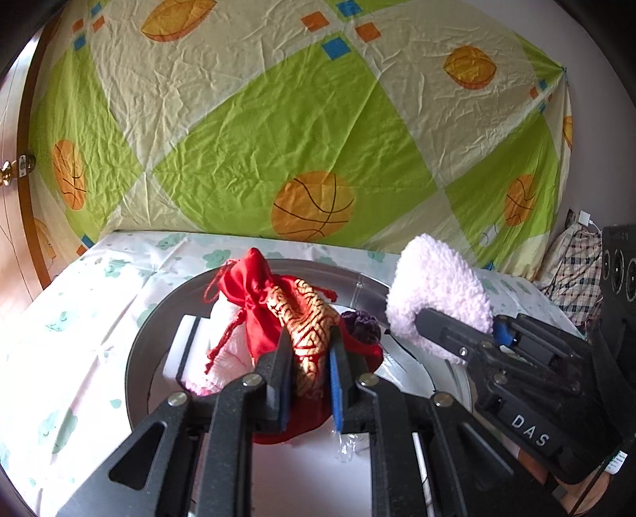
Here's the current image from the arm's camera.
Q1. Estimate how far from the lens the red drawstring pouch near (306, 318) is. A rough figure will do.
A1. 11 cm

Q2. Camera distance of the round metal tray near (192, 296)? A rough figure will do.
A2. 20 cm

Q3. Looking at this photo, what's the depth of the surface at (421, 344)? A rough figure will do.
A3. 14 cm

